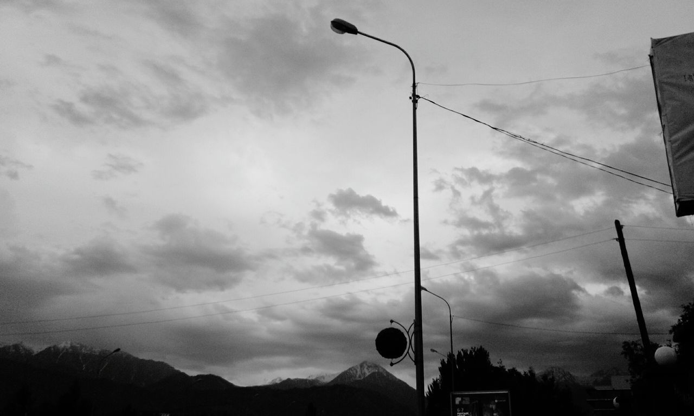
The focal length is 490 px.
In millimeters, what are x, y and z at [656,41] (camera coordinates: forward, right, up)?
(9219, 5814, 3124)

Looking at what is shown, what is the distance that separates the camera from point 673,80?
8.88 meters

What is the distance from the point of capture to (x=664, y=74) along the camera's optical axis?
8969 millimetres

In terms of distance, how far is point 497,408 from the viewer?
75.7 feet

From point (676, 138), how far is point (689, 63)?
5.21 feet

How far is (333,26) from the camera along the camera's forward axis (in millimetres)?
11891

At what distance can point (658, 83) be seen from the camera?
895cm

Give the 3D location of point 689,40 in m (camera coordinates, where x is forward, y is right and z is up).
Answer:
(9.02, 6.31, 3.09)

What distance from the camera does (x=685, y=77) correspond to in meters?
8.82

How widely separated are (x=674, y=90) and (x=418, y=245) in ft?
18.6

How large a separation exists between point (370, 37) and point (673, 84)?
274 inches

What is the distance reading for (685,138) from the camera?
27.5 ft

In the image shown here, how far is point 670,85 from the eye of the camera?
8.87 m

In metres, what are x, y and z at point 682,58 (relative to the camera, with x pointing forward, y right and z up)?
(8.94, 6.11, 2.73)

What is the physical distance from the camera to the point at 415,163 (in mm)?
12445

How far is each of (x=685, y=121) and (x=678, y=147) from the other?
1.75 ft

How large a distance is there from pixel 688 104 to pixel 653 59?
1159 millimetres

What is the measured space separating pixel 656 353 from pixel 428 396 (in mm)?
64501
